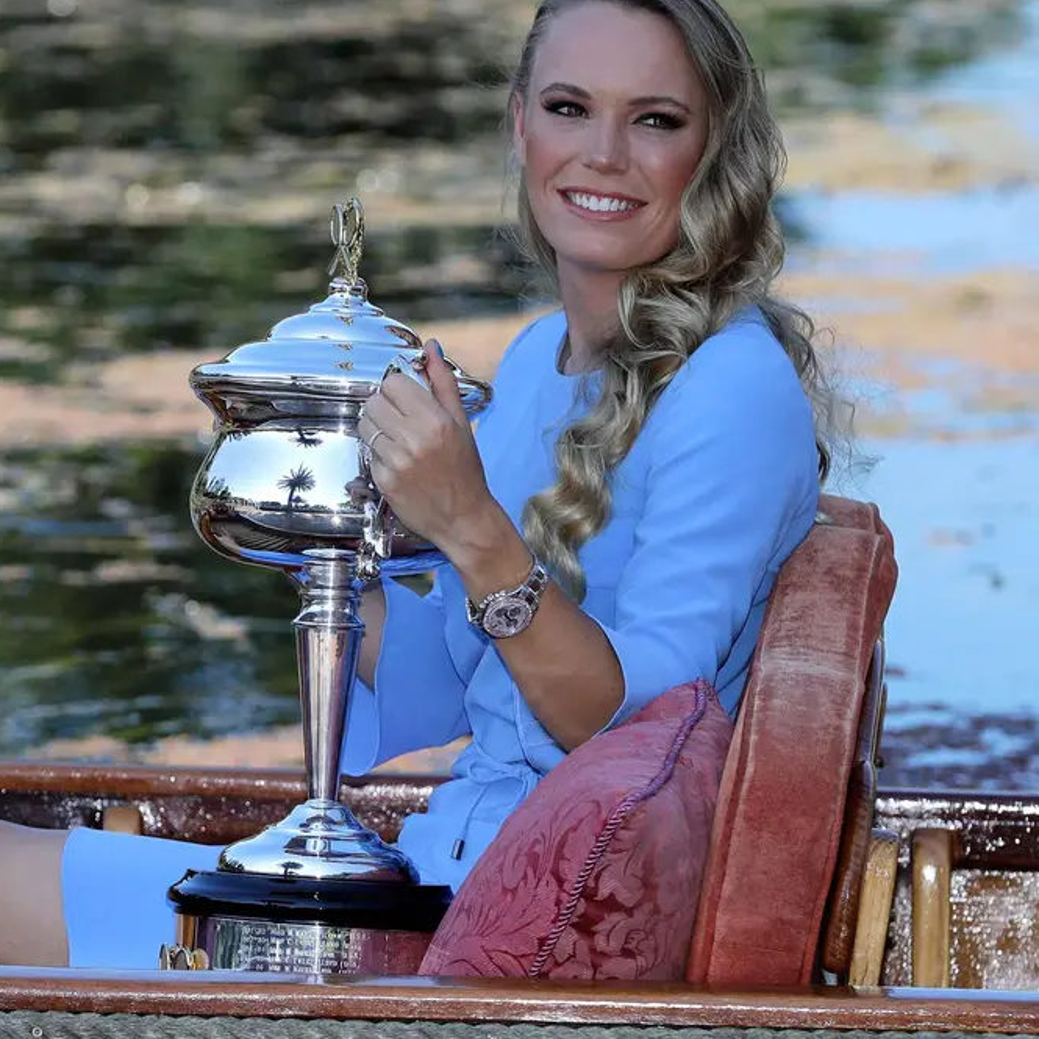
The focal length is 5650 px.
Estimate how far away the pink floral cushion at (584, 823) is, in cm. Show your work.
Edges: (421, 972), (712, 687)
True span ≈ 39.1 cm
Apparent span = sqrt((712 - 421)^2 + (972 - 687)^2) = 407 px
Depth = focal length * true span / apparent span = 5650 * 39.1 / 407 = 542.8 cm
